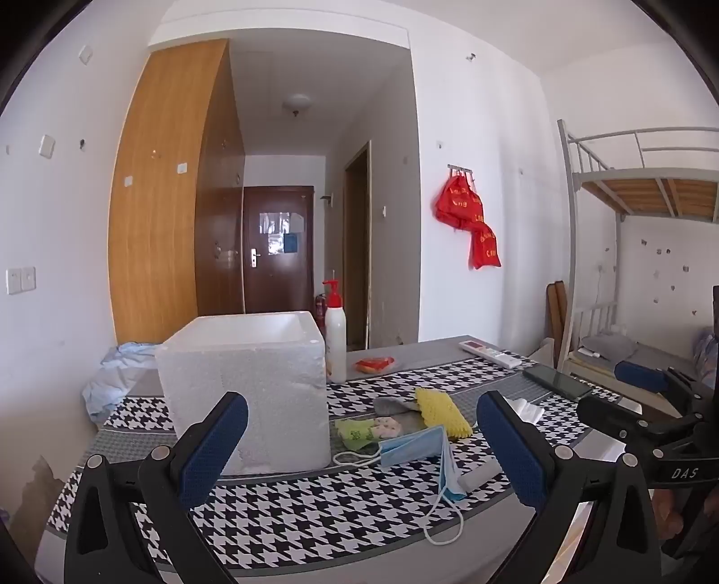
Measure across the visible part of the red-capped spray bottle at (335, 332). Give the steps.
True size ≈ 20.0 cm
Opposite edges: (333, 279), (337, 383)
Size in the image = √((337 - 333)² + (383 - 279)²) = 104 px
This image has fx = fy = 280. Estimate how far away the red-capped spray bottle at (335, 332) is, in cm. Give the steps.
Depth = focal length · true size / size in the image = 280 · 20.0 / 104 = 53.8 cm
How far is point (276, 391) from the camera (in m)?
0.257
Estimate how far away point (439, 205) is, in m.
1.465
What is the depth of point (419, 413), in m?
0.399
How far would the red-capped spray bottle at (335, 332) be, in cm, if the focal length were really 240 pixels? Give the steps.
Depth = focal length · true size / size in the image = 240 · 20.0 / 104 = 46.2 cm
